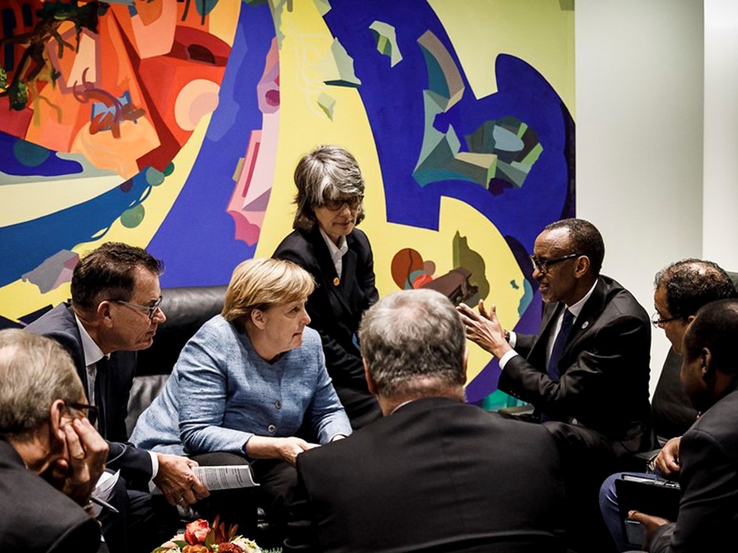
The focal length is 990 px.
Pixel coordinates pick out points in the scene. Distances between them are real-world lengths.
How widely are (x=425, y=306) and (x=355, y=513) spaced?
1.66 feet

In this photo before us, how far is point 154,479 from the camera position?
330 centimetres

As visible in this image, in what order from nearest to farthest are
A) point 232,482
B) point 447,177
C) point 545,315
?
point 232,482
point 545,315
point 447,177

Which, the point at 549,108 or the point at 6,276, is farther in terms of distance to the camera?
the point at 549,108

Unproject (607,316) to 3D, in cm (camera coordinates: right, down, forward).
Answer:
(90, 15, 372)

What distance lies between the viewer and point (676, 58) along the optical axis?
5523 mm

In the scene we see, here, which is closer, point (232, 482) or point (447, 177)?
point (232, 482)

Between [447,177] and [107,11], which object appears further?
[447,177]

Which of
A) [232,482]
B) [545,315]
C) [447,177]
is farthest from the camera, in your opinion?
[447,177]

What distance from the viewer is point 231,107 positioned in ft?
15.1

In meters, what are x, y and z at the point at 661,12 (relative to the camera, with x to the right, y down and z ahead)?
(1.61, -1.46, 5.46)

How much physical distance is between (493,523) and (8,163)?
118 inches

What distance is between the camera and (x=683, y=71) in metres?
5.55

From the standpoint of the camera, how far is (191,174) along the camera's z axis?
4540mm

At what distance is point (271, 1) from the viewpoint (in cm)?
463

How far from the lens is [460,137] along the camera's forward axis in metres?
5.10

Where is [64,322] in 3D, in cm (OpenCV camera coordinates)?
(-99, 15, 319)

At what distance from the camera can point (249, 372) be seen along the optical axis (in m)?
3.52

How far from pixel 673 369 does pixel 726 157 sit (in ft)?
4.84

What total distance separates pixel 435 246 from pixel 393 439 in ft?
10.2

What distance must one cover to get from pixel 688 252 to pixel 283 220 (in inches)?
94.2

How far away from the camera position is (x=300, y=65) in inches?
185

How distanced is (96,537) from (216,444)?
160cm
